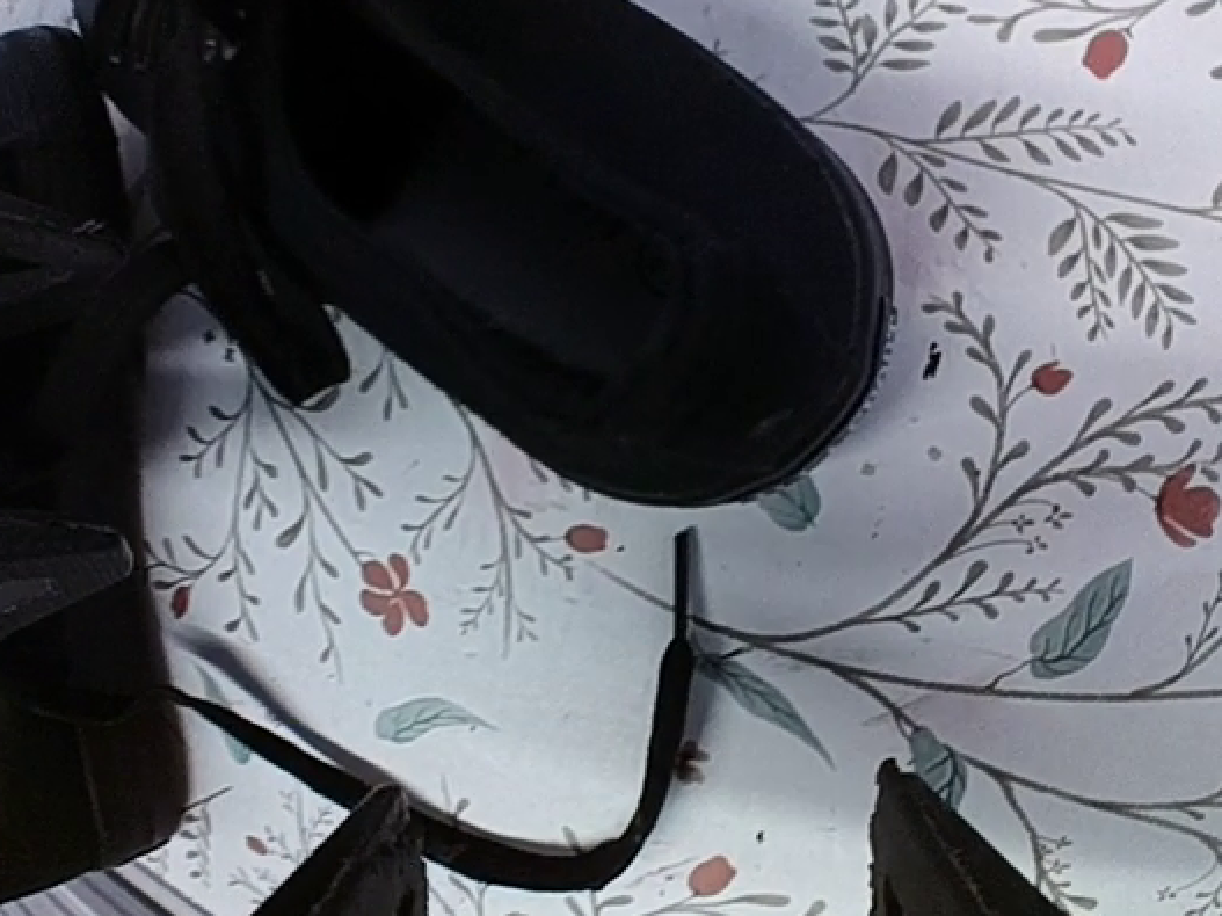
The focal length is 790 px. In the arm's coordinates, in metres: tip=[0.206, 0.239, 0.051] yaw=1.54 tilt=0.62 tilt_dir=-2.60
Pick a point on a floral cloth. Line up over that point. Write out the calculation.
Floral cloth: at (1097, 330)
Spot straight below the gripper: (732, 724)
Error right in the image ≈ 0.065 m
Error up in the image ≈ 0.065 m
Image right, in the arm's axes = (cos(yaw), sin(yaw)) = (cos(1.54), sin(1.54)) = (0.031, 1.000)
Image up, in the arm's axes = (-sin(yaw), cos(yaw)) = (-1.000, 0.031)
Move = error right * image right + error up * image up = 0.065 * (0.031, 1.000) + 0.065 * (-1.000, 0.031) = (-0.063, 0.067) m
Target = tip + move = (0.206, 0.239) + (-0.063, 0.067) = (0.143, 0.306) m
Length of the move = sqrt((-0.063)^2 + 0.067^2) = 0.092 m
Lined up to begin with (within 0.02 m)? 0.092 >= 0.02, so no
